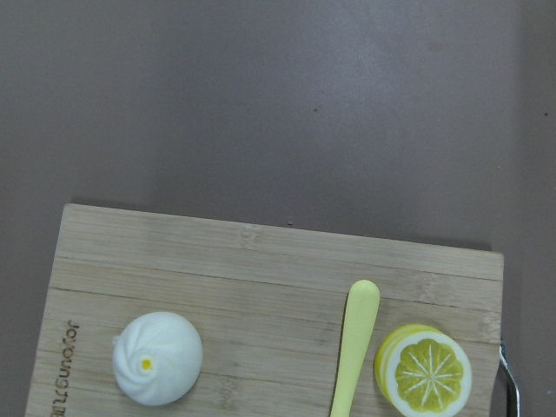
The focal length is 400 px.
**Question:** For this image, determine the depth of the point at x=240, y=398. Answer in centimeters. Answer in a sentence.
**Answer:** The depth is 28.3 cm.

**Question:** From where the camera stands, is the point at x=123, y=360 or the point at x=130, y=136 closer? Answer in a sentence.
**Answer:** The point at x=123, y=360 is nearer the lens.

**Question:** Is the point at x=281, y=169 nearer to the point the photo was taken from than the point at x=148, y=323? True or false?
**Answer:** false

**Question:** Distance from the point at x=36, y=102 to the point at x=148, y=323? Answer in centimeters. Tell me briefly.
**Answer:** Approximately 21.2 cm.

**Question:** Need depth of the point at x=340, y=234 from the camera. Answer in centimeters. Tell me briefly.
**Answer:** Somewhere near 31.3 cm.

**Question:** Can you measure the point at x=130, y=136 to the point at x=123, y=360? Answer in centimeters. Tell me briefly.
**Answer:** Just about 17.3 cm.

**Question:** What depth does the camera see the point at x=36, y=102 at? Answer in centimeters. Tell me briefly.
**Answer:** Depth: 33.3 cm.

